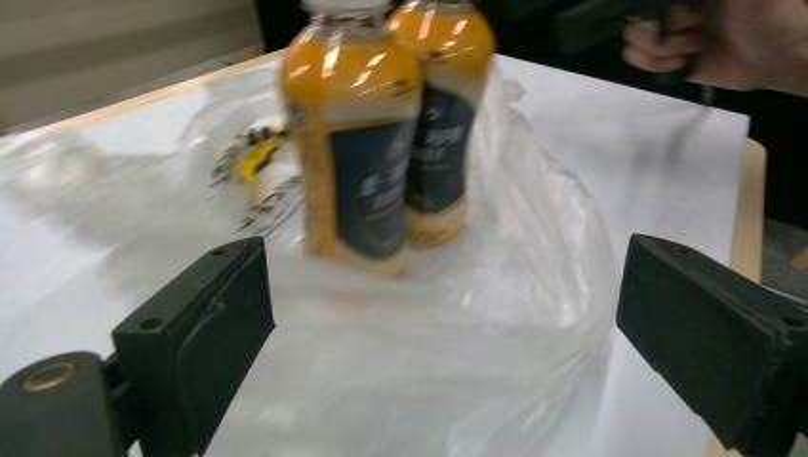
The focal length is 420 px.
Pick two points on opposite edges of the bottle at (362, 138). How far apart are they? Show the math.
True size ≈ 5.1 cm
Edge pixels: (294, 138), (412, 138)
Apparent size = 412 − 294 = 118 px
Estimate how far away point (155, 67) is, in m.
1.502
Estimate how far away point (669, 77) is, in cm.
31.0
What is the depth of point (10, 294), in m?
0.231
